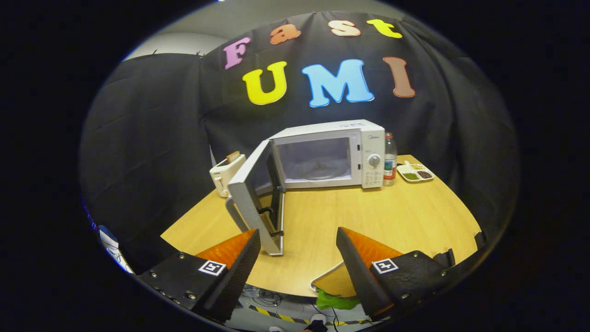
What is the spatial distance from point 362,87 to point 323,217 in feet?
2.359

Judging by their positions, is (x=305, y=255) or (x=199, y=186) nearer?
(x=305, y=255)

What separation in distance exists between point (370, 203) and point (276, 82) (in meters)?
0.843

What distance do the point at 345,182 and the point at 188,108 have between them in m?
1.137

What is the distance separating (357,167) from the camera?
471 mm

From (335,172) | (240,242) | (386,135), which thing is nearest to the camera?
(240,242)

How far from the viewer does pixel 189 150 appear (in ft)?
2.731

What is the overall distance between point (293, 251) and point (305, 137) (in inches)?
14.59

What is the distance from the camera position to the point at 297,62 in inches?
25.01

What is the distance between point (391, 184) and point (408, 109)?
0.504m

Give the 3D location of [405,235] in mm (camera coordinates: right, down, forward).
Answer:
(259, 178, 270)

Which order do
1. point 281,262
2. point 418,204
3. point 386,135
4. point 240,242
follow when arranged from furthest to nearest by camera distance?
point 386,135 → point 418,204 → point 281,262 → point 240,242

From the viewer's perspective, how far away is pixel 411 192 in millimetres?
406

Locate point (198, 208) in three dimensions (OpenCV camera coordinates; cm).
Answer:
(-47.8, 20.0, 58.4)

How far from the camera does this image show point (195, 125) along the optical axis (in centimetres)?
84.8

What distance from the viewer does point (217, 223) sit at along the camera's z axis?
1.510ft

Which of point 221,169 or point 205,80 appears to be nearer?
point 221,169

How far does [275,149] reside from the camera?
19.40 inches

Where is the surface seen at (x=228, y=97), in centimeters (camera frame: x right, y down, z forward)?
(-47.9, -58.0, 81.9)

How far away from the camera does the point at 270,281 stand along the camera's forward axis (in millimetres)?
242

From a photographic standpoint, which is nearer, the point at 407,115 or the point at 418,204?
the point at 418,204

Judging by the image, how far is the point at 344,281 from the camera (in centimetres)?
20.8

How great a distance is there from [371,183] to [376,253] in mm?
435
